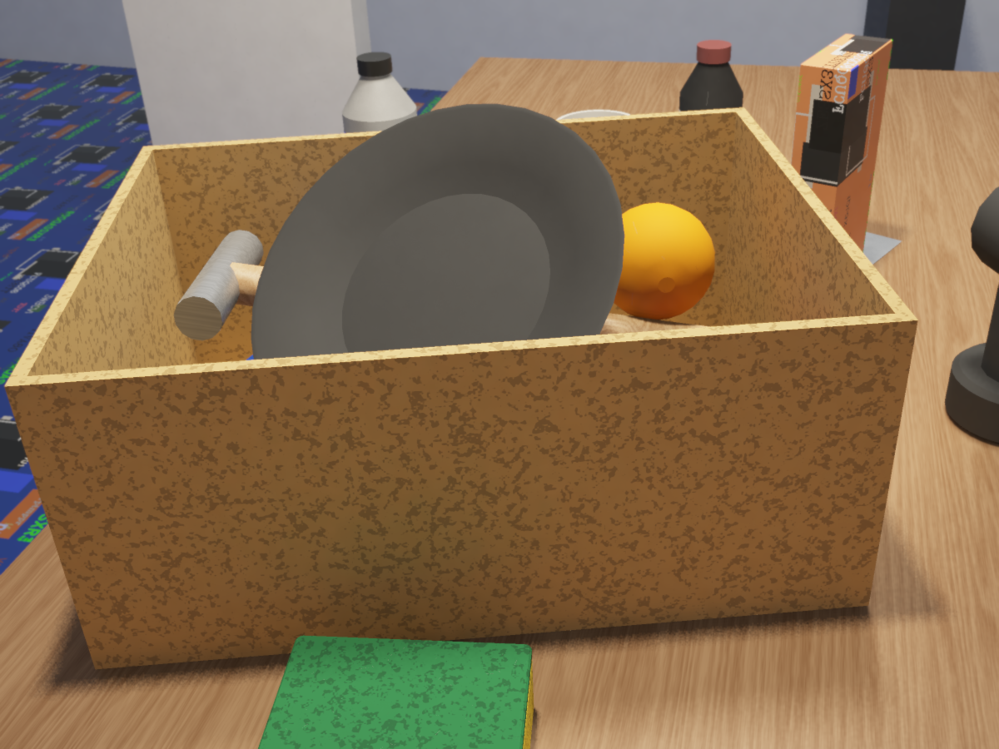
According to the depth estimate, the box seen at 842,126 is 0.798 m from the camera.
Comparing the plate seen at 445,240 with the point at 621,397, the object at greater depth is the plate seen at 445,240.
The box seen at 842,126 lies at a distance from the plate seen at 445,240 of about 0.330 m.
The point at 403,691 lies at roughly 0.498 m from the camera.
